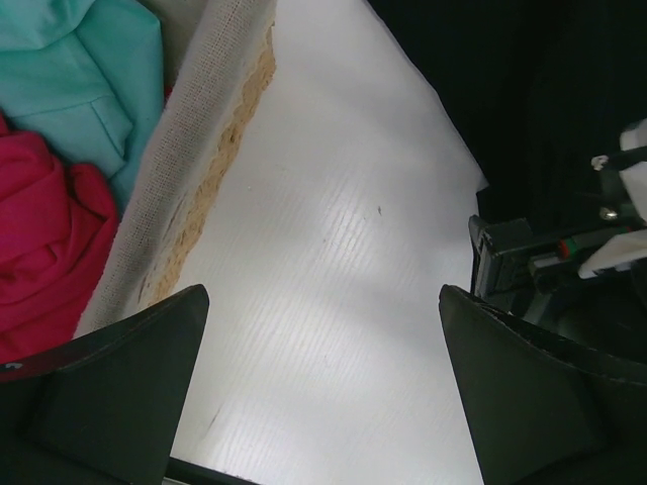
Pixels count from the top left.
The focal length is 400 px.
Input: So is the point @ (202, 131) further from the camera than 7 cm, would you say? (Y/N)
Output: Y
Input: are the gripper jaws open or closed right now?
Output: The gripper jaws are open, with nothing held between them.
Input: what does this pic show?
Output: A gripper's two dark jaws are over a plain white surface, with teal and red fabric behind a grey fabric-covered edge on the left and dark material and hardware on the right.
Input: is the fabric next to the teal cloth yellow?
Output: No, the fabric next to the teal cloth is red.
